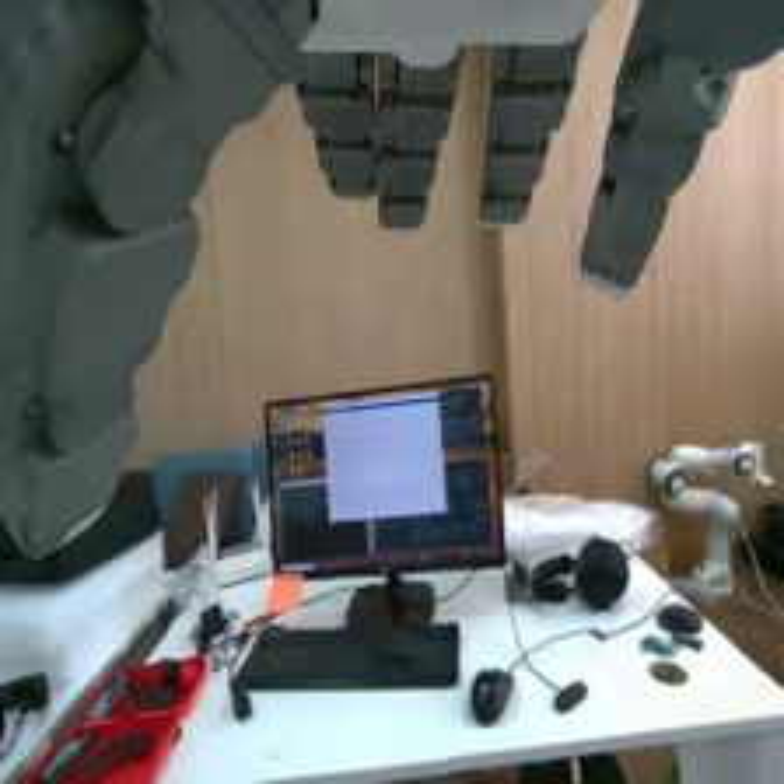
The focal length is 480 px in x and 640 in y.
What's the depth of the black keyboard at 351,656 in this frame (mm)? Roughly 949 mm.
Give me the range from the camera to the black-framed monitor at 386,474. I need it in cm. Looks like 109.0 cm.
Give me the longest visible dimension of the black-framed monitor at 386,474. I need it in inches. Maybe 20.7 in.
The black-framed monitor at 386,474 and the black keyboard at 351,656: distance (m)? It's about 0.299 m.
